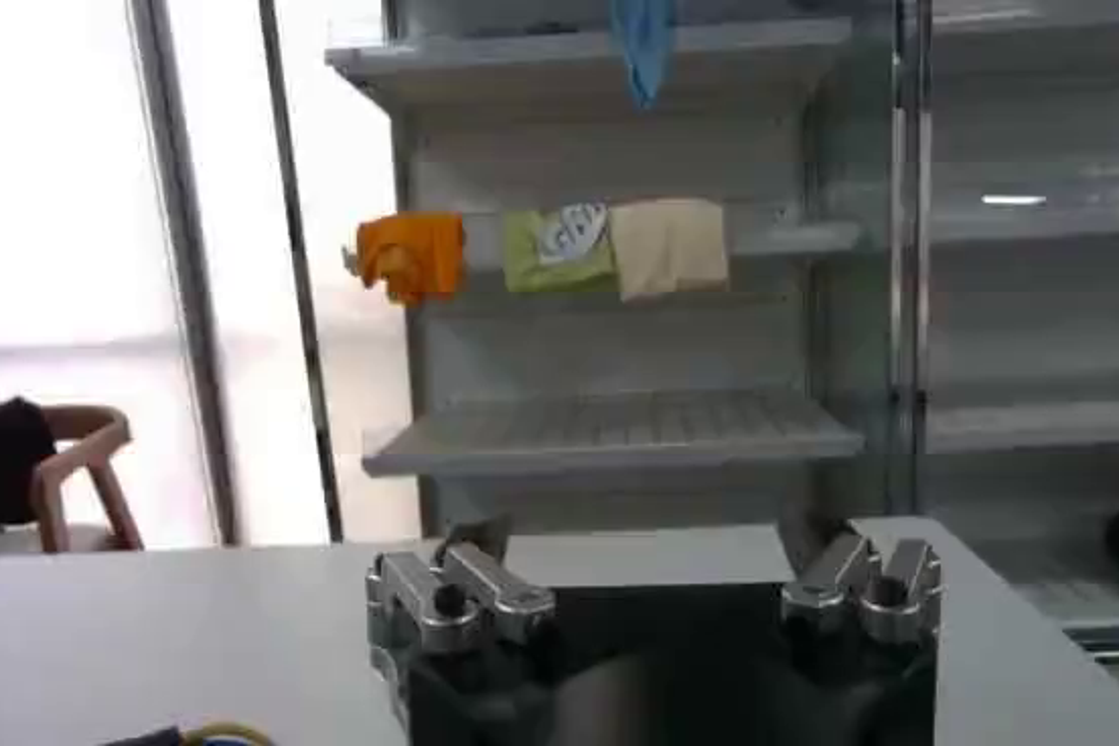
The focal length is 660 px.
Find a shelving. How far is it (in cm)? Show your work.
Location: (672, 428)
Edge pixels: (389, 442), (836, 422)
Size in the image = √((836 − 389)² + (442 − 422)²) = 447 px
Physical size ≈ 86.4 cm
Distance = focal length × physical size / size in the image = 660 × 86.4 / 447 = 127.6 cm
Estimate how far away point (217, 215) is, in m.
1.762
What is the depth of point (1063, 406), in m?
1.280
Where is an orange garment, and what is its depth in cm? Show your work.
Location: (410, 242)
Edge pixels: (357, 259), (461, 259)
Size in the image = 461 − 357 = 104 px
Physical size ≈ 18.4 cm
Distance = focal length × physical size / size in the image = 660 × 18.4 / 104 = 116.8 cm
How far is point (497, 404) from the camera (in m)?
1.523
